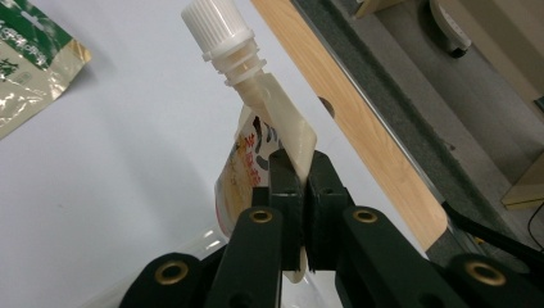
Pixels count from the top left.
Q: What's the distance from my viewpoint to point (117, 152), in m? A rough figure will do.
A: 0.30 metres.
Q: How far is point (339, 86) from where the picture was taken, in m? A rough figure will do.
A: 0.45 metres.
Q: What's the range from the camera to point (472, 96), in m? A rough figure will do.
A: 1.48 metres.
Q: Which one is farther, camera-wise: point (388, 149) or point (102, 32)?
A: Point (388, 149).
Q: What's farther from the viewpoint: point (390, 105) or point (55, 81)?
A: Point (390, 105).
